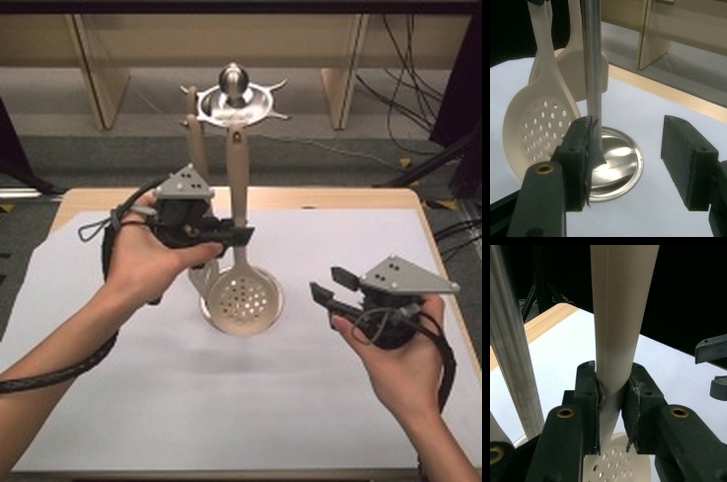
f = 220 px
Find the distance between the steel pole at column 503, row 338 and the camera. In cm, please. -> 9.8 cm.
Find the distance between the spot at pixel column 651, row 411 and the camera. In cm, please. -> 7.8 cm.
Find the distance between the spot at pixel column 676, row 371 and the camera. In cm, please. -> 46.0 cm.
Find the distance between the spot at pixel column 641, row 431 and the camera. In cm, please. -> 8.0 cm.
Find the distance between the spot at pixel column 528, row 293 and the camera. In cm, please. -> 148.6 cm.
Find the distance between the spot at pixel column 640, row 430 and the camera. In cm, please. -> 8.0 cm.
